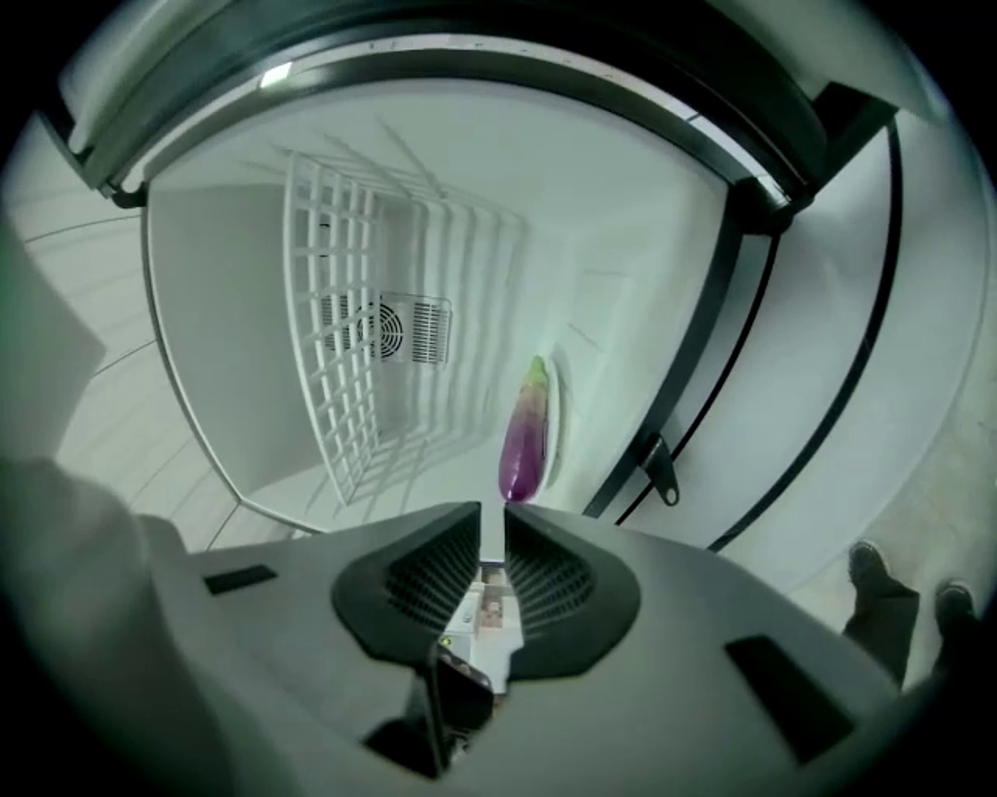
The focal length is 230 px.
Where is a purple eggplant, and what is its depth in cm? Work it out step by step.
Position in the image: (525, 438)
Endpoints: (508, 425), (548, 433)
Size in the image = sqrt((548 - 508)^2 + (433 - 425)^2) = 41 px
Actual size ≈ 5.3 cm
Depth = focal length * actual size / size in the image = 230 * 5.3 / 41 = 29.7 cm
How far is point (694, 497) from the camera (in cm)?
15.2
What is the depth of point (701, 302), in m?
0.12
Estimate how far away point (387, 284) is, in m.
0.32
